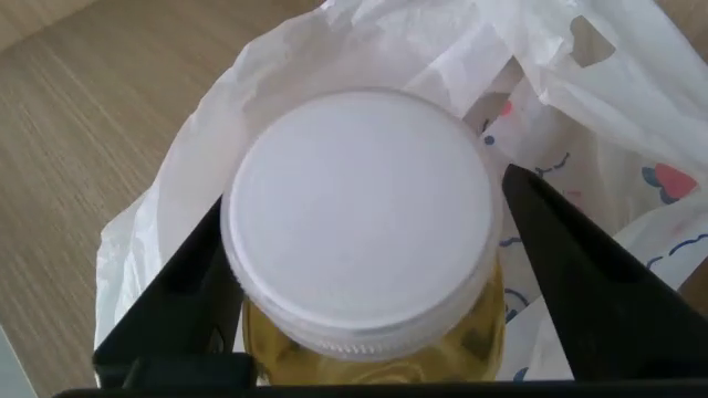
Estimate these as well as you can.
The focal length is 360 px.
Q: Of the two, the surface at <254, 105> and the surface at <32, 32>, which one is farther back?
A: the surface at <32, 32>
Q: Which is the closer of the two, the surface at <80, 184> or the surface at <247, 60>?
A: the surface at <247, 60>
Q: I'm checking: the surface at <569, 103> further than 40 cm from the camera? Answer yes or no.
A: no
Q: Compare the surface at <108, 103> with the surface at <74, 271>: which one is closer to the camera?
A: the surface at <74, 271>
